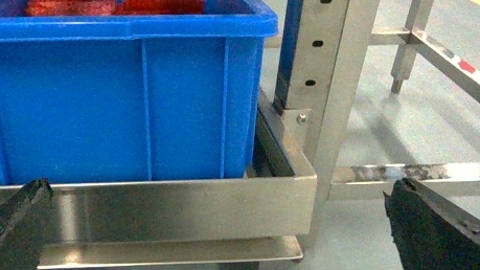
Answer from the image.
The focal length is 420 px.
Going 30 centimeters along the direction the fingers point: short of the blue crate seen at column 0, row 86 still?
No
how much to nudge the hand left or right for the blue crate seen at column 0, row 86
15.7 centimeters left
